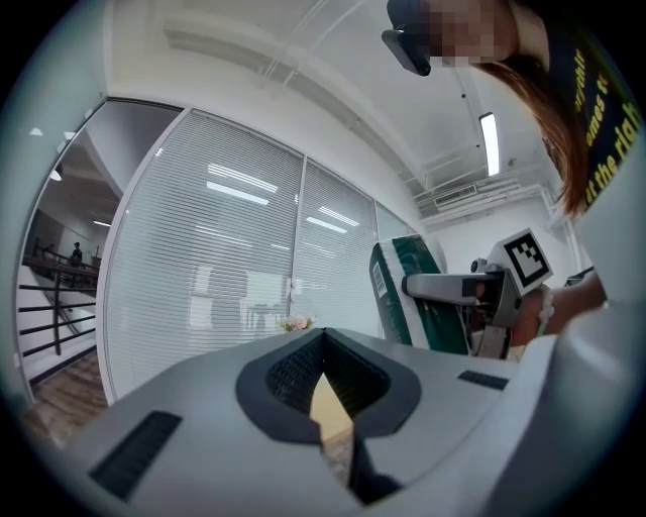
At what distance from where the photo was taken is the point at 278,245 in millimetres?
972

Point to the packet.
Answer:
(422, 321)

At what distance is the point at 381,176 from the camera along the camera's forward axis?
7.326ft

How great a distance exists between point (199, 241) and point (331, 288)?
93.9cm

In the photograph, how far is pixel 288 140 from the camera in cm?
119.1

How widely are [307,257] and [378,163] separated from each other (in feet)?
7.430

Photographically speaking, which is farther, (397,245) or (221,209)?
(221,209)

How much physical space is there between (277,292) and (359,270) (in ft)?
2.710

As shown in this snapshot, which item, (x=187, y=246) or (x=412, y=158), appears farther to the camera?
(x=412, y=158)

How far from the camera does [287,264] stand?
98.8 centimetres

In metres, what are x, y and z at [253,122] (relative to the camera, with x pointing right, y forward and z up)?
(-0.595, 0.975, 1.141)

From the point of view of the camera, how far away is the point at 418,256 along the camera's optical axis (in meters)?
0.154

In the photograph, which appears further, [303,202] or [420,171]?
[420,171]

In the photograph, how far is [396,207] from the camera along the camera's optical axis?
2336mm

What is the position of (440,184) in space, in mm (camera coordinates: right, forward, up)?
(2568, 2689, 1600)

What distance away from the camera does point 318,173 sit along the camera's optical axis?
133.0 cm

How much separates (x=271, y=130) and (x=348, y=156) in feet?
3.469

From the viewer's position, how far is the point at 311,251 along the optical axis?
3.681 feet
